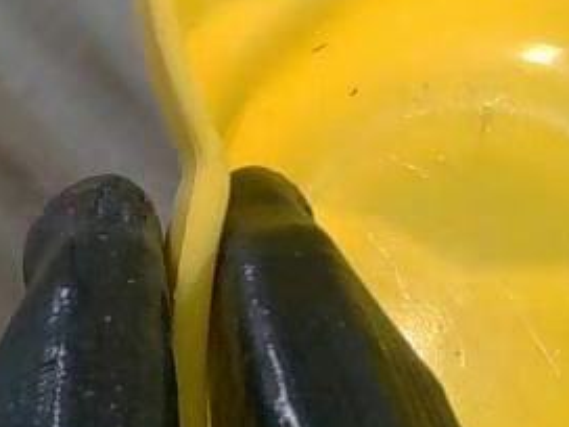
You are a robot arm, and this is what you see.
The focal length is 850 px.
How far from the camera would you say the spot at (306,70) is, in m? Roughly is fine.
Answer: 0.13 metres.
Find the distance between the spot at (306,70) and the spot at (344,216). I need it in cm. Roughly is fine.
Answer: 2 centimetres.
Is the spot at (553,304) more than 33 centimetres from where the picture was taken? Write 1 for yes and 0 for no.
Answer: 0
